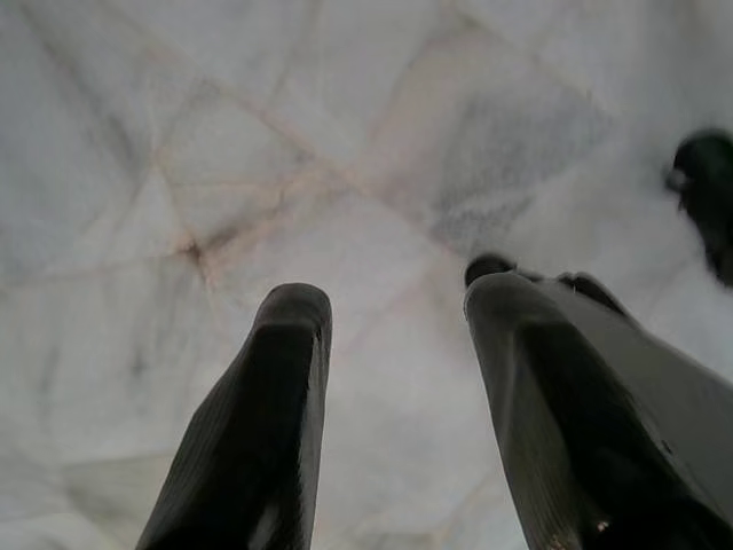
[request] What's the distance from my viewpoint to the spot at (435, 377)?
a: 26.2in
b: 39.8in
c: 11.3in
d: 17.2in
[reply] a: 26.2in
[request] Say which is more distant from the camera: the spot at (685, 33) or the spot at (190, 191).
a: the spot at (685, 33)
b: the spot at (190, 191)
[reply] b: the spot at (190, 191)
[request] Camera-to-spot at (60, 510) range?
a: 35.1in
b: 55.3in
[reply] a: 35.1in
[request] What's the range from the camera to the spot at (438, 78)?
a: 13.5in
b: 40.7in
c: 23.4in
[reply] c: 23.4in
